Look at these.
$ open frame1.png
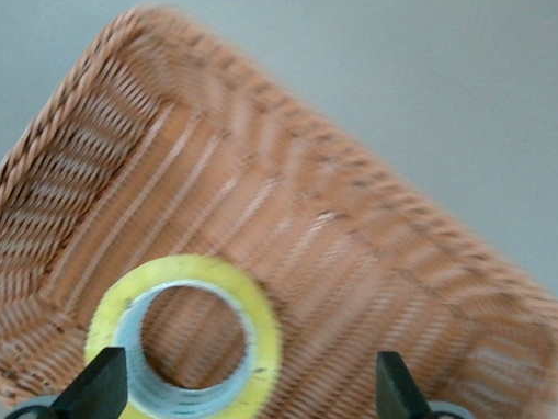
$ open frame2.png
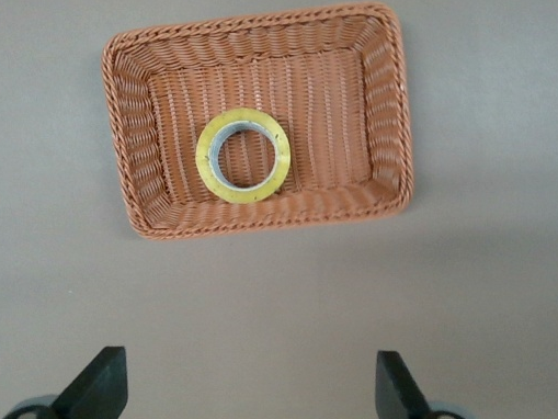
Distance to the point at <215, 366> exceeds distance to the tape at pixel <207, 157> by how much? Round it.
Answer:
around 11 centimeters
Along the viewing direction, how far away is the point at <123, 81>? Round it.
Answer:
around 51 centimeters
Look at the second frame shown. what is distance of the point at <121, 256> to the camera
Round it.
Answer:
around 59 centimeters
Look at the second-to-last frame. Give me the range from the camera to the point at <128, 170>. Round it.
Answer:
around 30 centimeters
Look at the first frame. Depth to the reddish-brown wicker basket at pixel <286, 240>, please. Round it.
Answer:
around 30 centimeters
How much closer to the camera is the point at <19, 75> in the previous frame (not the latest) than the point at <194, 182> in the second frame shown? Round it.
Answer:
25 centimeters
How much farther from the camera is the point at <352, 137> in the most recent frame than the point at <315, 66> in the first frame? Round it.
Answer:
24 centimeters
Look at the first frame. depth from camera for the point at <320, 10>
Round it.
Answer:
around 31 centimeters
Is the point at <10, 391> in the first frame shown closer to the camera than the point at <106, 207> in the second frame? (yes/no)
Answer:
yes
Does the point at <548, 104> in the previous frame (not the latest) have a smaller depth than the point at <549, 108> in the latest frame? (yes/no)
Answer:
yes
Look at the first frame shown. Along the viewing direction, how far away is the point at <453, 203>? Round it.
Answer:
around 31 centimeters
